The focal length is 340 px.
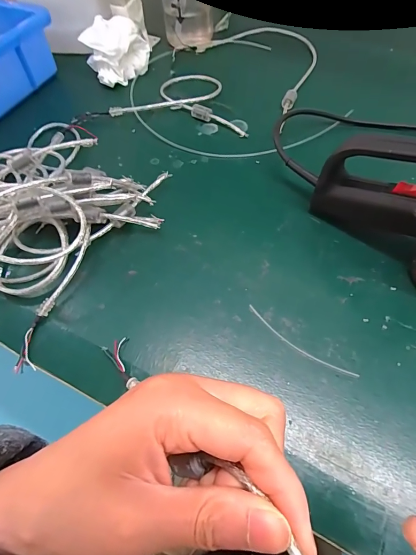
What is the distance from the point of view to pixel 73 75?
0.502 m

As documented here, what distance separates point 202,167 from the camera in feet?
1.331

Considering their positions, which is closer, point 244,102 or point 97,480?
point 97,480

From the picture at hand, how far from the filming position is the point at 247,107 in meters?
0.451

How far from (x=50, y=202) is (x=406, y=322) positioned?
34.4cm

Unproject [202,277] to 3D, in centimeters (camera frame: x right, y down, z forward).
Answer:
(-0.5, 0.0, 33.1)

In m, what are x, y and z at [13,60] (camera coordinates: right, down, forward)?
(-0.252, -0.281, 0.434)

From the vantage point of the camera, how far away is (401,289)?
317mm

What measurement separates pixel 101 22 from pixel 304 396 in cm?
52.9

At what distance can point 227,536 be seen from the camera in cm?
11.3

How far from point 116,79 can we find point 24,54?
0.384ft

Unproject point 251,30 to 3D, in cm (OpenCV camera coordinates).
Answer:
(7.2, -40.6, 55.2)

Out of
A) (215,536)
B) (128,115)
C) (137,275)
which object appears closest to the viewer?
(215,536)

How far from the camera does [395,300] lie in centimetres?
31.2

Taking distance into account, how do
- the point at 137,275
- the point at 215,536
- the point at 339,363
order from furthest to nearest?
1. the point at 137,275
2. the point at 339,363
3. the point at 215,536

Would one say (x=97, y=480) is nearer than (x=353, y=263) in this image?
Yes

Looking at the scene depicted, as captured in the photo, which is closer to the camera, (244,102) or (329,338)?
(329,338)

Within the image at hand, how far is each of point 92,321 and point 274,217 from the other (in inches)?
8.47

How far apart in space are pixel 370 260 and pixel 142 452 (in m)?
0.294

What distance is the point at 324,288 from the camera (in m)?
0.321

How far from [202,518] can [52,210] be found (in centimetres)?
28.9

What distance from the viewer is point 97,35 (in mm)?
457

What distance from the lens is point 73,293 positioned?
1.080ft
